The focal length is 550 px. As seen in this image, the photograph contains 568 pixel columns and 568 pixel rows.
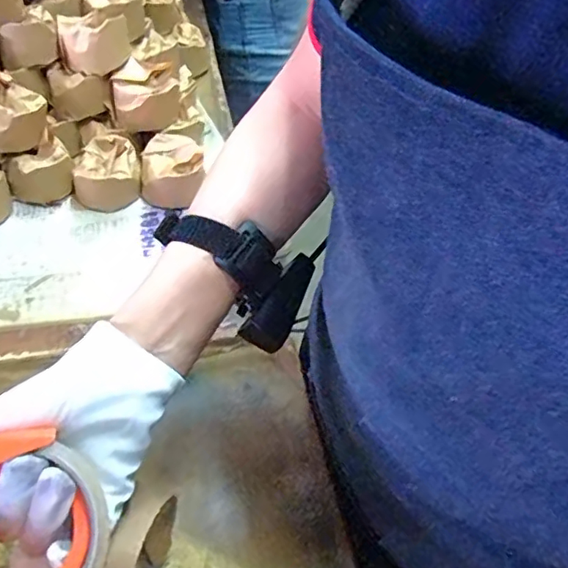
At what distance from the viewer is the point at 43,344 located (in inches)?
19.57

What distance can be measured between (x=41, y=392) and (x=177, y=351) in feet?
0.27

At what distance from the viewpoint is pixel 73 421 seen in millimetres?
305

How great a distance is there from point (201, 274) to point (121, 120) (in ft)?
1.22

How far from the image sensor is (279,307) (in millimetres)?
386

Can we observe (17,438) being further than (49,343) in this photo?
No

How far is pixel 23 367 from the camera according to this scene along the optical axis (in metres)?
0.48

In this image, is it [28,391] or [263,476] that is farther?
[263,476]

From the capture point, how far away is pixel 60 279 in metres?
0.55

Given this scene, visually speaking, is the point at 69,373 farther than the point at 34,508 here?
Yes

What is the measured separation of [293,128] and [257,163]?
0.109 ft

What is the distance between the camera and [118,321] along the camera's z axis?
0.34 meters

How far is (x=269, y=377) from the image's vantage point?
50.2 centimetres

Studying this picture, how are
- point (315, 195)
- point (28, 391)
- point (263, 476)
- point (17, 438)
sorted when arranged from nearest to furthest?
point (17, 438)
point (28, 391)
point (315, 195)
point (263, 476)

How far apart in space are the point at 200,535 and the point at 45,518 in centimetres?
15.9

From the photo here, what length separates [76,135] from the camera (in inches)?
25.47

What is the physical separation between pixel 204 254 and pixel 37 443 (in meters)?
0.14

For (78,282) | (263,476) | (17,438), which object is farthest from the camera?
(78,282)

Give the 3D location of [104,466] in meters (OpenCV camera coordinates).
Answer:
(-0.103, 0.102, 0.317)

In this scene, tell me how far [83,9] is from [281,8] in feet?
1.99

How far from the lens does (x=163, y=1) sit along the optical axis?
0.79 m

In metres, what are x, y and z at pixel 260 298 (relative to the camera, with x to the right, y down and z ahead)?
(-0.018, 0.008, 0.383)

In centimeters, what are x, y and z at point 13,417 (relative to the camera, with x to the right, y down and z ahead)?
(-14.7, 7.1, 29.6)
